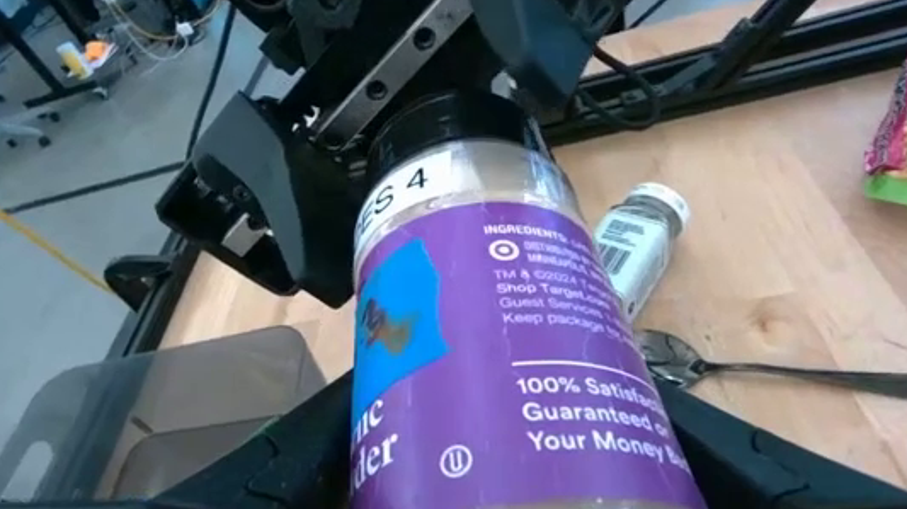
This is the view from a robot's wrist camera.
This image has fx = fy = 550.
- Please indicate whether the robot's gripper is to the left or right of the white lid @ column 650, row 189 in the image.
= left
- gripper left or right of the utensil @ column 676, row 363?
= left
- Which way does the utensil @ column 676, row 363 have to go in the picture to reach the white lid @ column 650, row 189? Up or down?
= up
